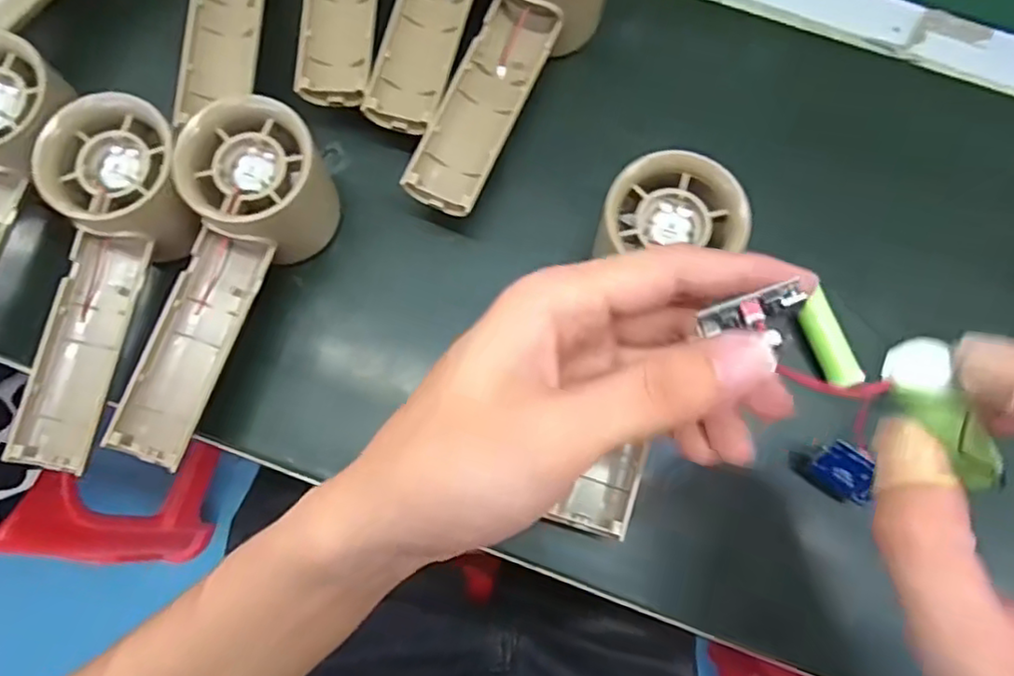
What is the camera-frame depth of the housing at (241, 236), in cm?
28.3
